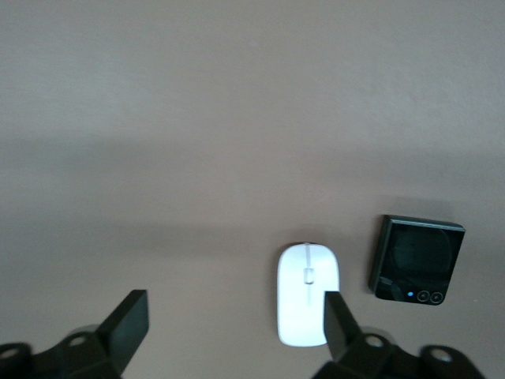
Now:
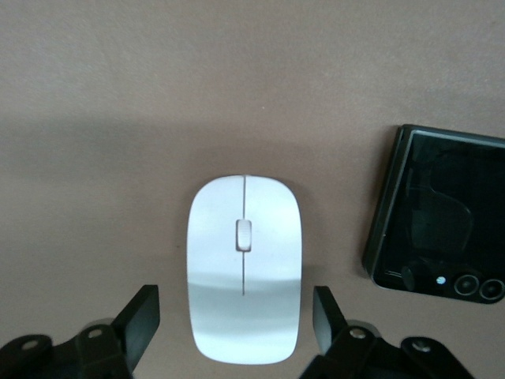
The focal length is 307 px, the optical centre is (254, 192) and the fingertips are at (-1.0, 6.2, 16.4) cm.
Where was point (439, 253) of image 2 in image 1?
[408, 279]
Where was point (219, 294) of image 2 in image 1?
[295, 306]
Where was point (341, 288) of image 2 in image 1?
[356, 300]
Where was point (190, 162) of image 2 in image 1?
[275, 236]
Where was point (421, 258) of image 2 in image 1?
[400, 281]
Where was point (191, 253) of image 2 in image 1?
[280, 285]
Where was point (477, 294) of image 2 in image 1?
[429, 300]
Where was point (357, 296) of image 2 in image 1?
[366, 304]
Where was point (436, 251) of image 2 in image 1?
[407, 276]
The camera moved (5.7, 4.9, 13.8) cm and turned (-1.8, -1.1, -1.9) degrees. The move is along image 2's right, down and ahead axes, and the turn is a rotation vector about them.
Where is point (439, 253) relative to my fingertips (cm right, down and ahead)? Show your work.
Same point in image 1: (408, 279)
Lens distortion: small
Without the rotation = (408, 279) rotated by (1.8, 1.1, 1.9) degrees = (411, 275)
Shift in x = 411 - 439 = -28 px
Pixels from centre = 411 - 254 = 157 px
Depth = (focal length * move right - pixels from centre * move ahead) / shift = (307 * 5.7 - 157 * 13.8) / (-28) = (1749.9 - 2166.6) / (-28) = -416.7 / (-28) = 14.9 cm
Right of the camera = (x - centre x) * depth / focal length = (439 - 254) * 14.9 / 307 = 9.0 cm
Down from the camera = (y - centre y) * depth / focal length = (253 - 192) * 14.9 / 307 = 3.0 cm
From the fingertips = (right, down, depth) - fingertips = (9.0, 3.0, 14.9) - (-1.0, 6.2, 16.4) = (10.0, -3.2, -1.5) cm
Between the fingers? no
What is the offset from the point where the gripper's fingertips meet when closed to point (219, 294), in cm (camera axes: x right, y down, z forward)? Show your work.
Same point in image 1: (295, 306)
Lens distortion: small
Without the rotation = (295, 306) rotated by (1.8, 1.1, 1.9) degrees = (297, 297)
Shift in x = 297 - 219 = 78 px
Pixels from centre = 297 - 254 = 43 px
Depth = (focal length * move right - pixels from centre * move ahead) / shift = (307 * 5.7 - 43 * 13.8) / 78 = (1749.9 - 593.4) / 78 = 1156.5 / 78 = 14.8 cm
Right of the camera = (x - centre x) * depth / focal length = (219 - 254) * 14.8 / 307 = -1.7 cm
Down from the camera = (y - centre y) * depth / focal length = (294 - 192) * 14.8 / 307 = 4.9 cm
From the fingertips = (right, down, depth) - fingertips = (-1.7, 4.9, 14.8) - (-1.0, 6.2, 16.4) = (-0.7, -1.3, -1.6) cm
Between the fingers? maybe
